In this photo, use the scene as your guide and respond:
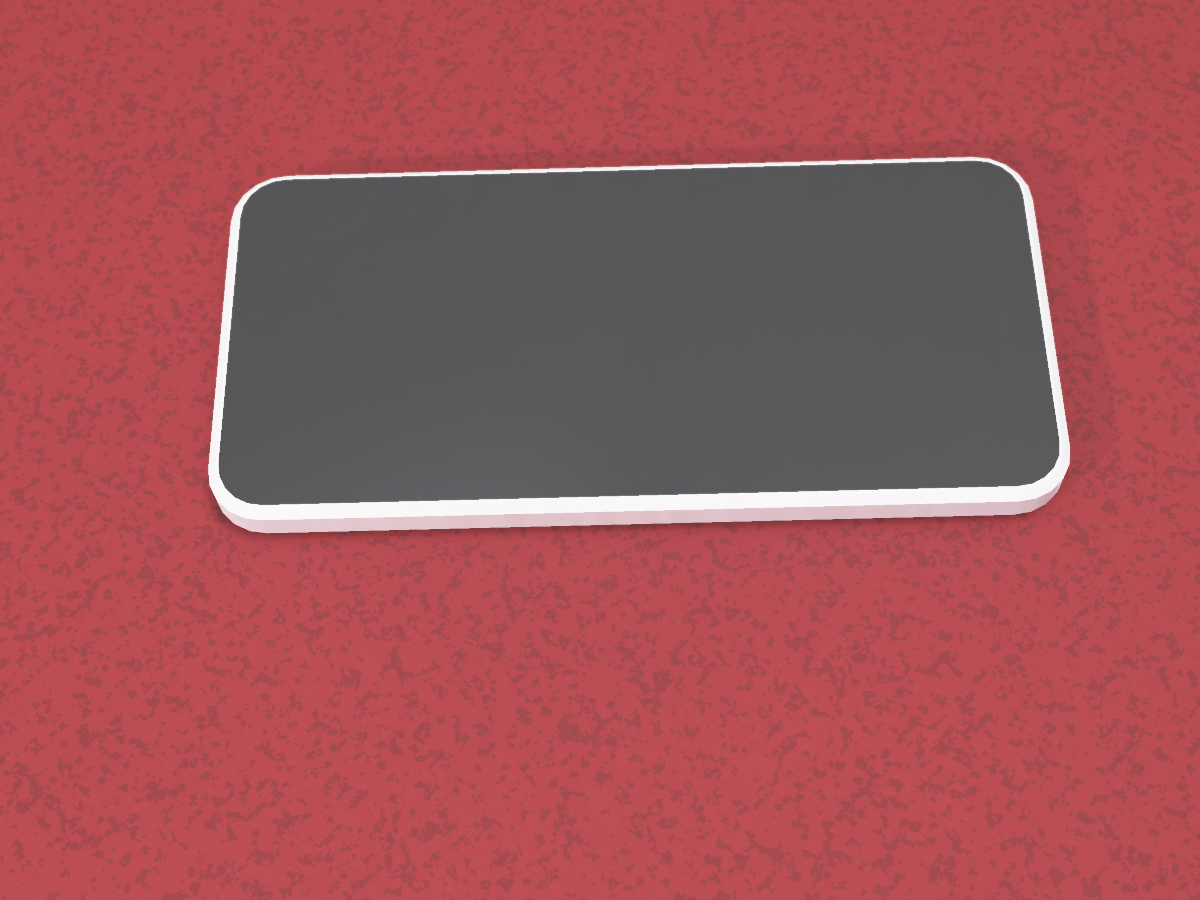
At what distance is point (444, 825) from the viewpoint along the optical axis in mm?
285

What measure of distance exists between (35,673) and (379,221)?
9.7 cm

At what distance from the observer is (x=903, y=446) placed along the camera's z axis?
304 mm

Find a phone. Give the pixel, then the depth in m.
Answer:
(636, 347), 0.314 m

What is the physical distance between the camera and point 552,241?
0.32 meters

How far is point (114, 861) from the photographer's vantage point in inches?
11.15

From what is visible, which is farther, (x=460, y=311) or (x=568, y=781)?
(x=460, y=311)

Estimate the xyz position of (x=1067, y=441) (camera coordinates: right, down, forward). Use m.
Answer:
(0.077, -0.001, 0.305)

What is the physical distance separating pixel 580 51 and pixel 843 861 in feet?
0.53

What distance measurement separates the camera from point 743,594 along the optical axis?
0.30 meters

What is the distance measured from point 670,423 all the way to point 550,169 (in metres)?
0.06

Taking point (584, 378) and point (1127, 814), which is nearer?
point (1127, 814)

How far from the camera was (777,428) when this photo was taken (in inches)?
12.04

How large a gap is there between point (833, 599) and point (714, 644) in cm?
2.1

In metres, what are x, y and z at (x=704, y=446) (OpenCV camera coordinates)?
(0.017, -0.001, 0.305)

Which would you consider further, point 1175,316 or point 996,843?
point 1175,316

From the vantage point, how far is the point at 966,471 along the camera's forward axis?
301mm

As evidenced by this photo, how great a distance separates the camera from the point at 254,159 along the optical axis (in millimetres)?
344
